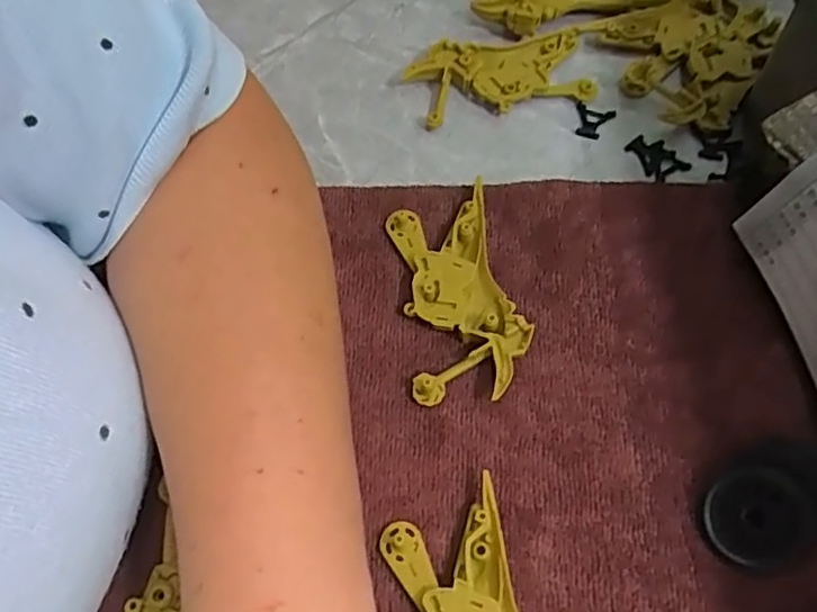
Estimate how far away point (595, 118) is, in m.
0.364
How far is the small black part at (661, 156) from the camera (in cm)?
35.4
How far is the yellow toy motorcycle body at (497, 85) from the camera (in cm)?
37.4
